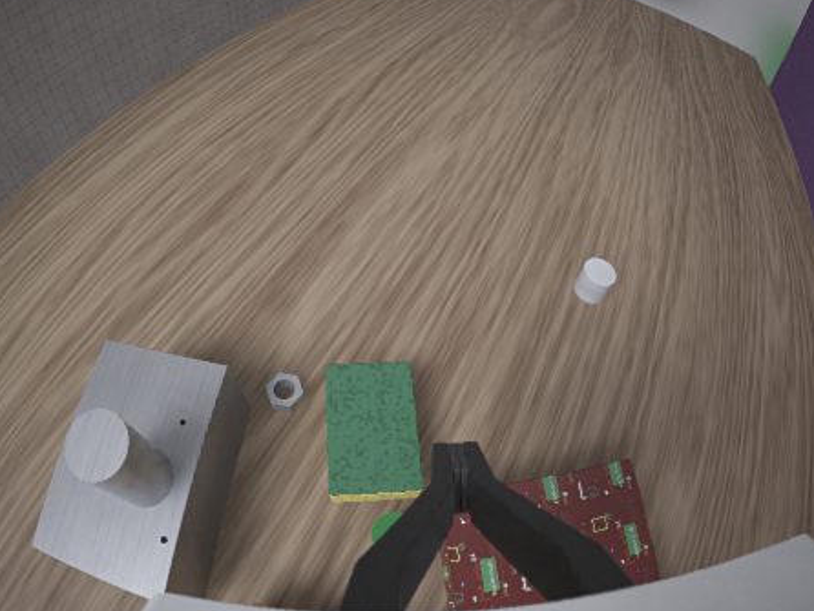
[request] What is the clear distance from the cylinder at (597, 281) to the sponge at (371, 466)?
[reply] approximately 0.186 m
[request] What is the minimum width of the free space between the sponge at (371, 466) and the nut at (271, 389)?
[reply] approximately 0.018 m
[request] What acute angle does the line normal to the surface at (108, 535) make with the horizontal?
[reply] approximately 90°
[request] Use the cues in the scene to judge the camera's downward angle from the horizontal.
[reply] approximately 56°
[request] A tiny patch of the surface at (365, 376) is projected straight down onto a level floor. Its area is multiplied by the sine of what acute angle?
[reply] approximately 90°
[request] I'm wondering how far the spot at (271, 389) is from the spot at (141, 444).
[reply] approximately 0.138 m
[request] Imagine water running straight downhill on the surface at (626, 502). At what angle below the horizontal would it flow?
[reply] approximately 0°
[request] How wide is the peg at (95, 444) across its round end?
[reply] approximately 0.038 m
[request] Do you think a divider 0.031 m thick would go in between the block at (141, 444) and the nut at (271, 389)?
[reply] no
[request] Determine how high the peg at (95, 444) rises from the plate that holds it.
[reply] approximately 0.061 m
